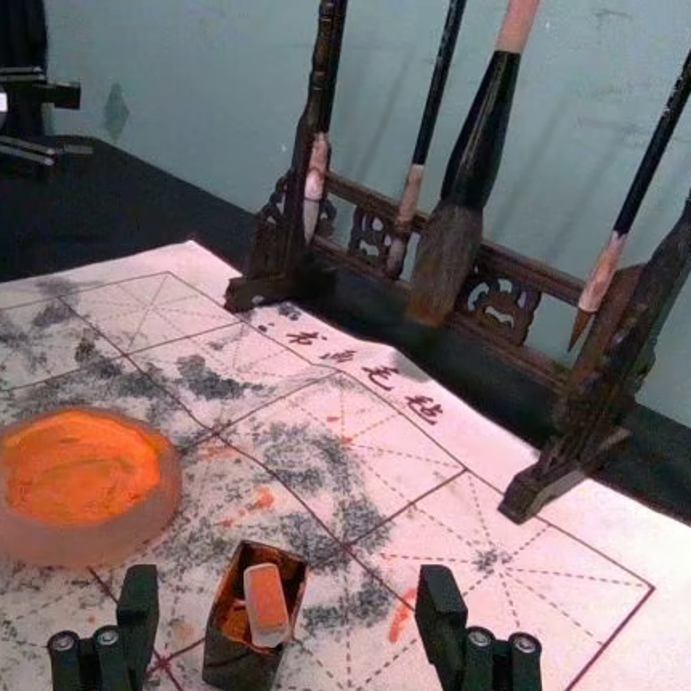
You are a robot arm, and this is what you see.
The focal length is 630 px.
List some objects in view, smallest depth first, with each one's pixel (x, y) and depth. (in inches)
- calligraphy brush: [449, 242], 13.0 in
- calligraphy brush: [414, 178], 14.1 in
- calligraphy brush: [315, 181], 16.6 in

